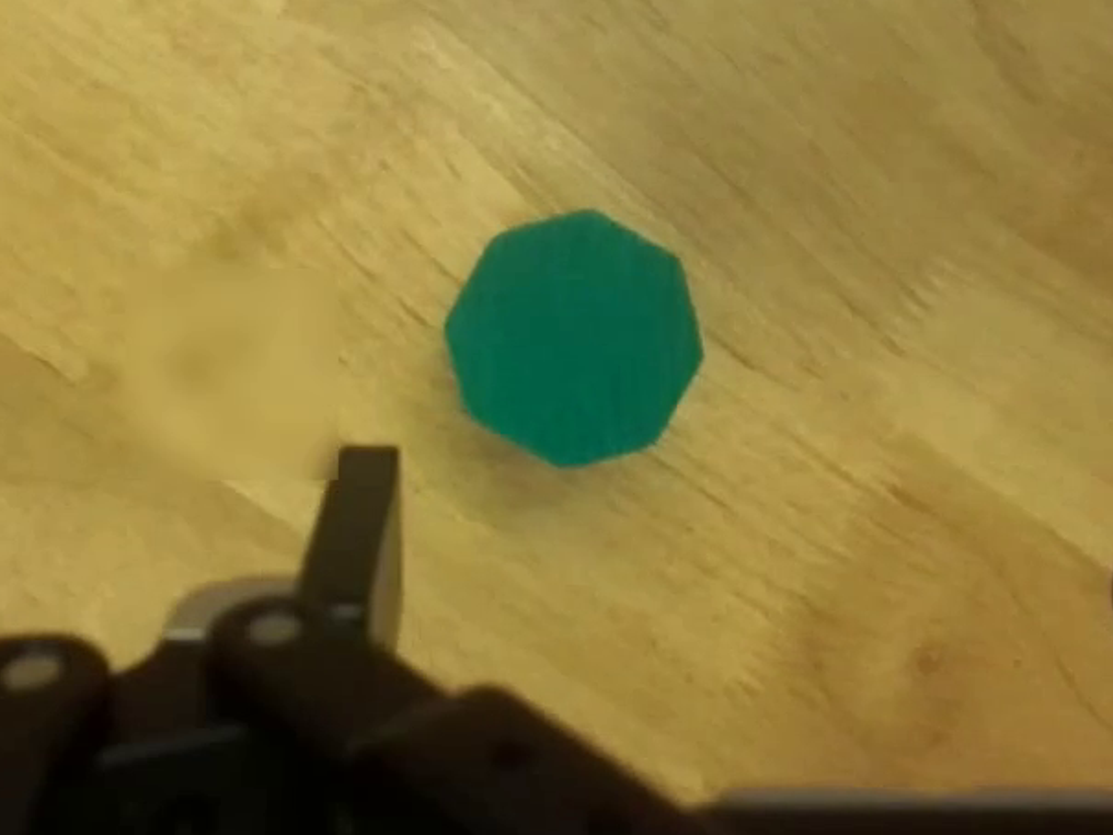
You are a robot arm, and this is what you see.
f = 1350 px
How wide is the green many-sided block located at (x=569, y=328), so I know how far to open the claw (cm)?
3.6 centimetres.
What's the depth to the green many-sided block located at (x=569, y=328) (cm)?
20.2 centimetres.
